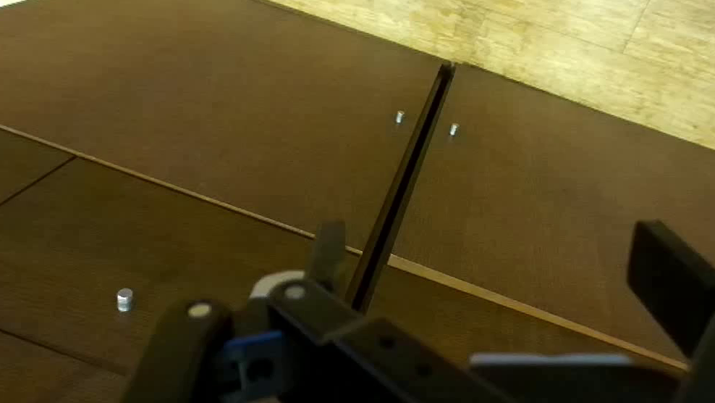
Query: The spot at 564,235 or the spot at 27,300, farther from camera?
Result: The spot at 564,235
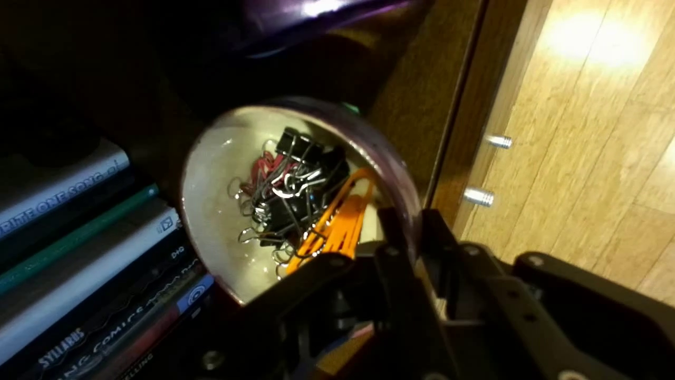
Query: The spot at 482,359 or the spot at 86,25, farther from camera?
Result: The spot at 86,25
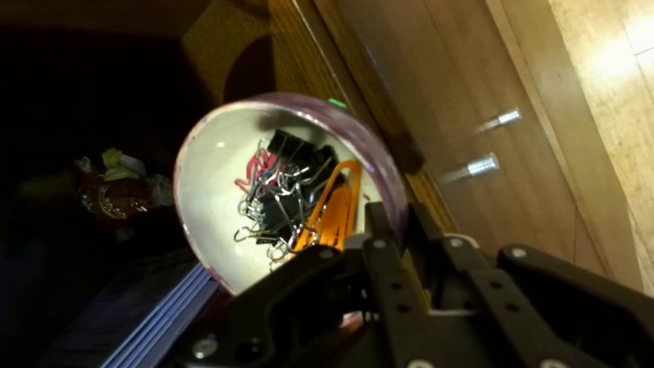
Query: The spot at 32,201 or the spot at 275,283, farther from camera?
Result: The spot at 32,201
